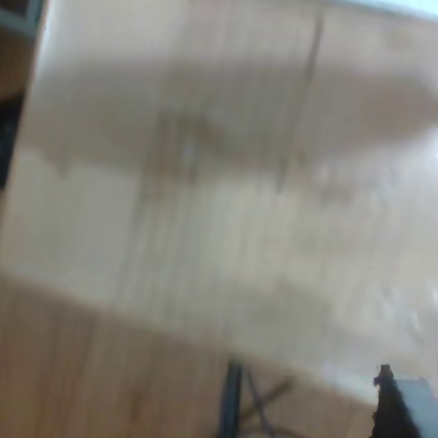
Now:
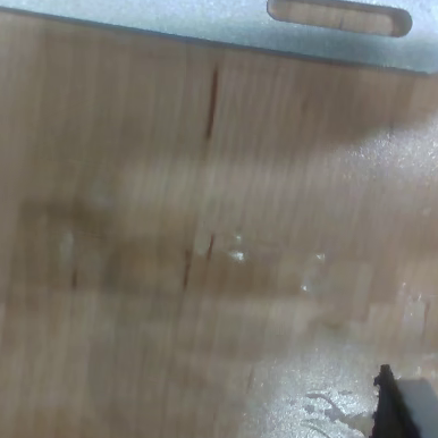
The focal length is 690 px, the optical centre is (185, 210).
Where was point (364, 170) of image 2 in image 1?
[431, 105]
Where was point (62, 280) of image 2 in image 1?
[183, 178]
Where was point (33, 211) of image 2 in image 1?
[167, 122]
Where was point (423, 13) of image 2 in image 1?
out of view
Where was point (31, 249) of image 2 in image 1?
[162, 151]
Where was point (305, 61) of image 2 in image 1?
[392, 16]
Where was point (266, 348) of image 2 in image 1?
[338, 244]
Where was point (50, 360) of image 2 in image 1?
[167, 240]
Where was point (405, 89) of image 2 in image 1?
out of view
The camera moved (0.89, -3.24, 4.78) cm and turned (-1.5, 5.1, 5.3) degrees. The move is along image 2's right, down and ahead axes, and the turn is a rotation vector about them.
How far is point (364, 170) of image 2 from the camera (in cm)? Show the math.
Match in image 1: (431, 105)
Lens distortion: small
Corrected for the turn = (431, 105) rotated by (1.5, -5.1, -5.3) degrees = (354, 70)
Disparity in y = 70 − 170 = -100 px
Pixels from centre = 70 − 210 = -140 px
Depth = (focal length × move down − pixels from centre × move ahead) / disparity = (690 × (-3.24) − (-140) × 4.78) / (-100) = (-2235.6 − (-669.2)) / (-100) = -1566.4 / (-100) = 15.7 cm
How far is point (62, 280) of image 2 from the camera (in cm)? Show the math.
Match in image 1: (183, 178)
Lens distortion: small
Corrected for the turn = (183, 178) rotated by (1.5, -5.1, -5.3) degrees = (118, 163)
Disparity in y = 163 − 280 = -117 px
Pixels from centre = 163 − 210 = -47 px
Depth = (focal length × move down − pixels from centre × move ahead) / disparity = (690 × (-3.24) − (-47) × 4.78) / (-117) = (-2235.6 − (-224.66)) / (-117) = -2010.94 / (-117) = 17.2 cm
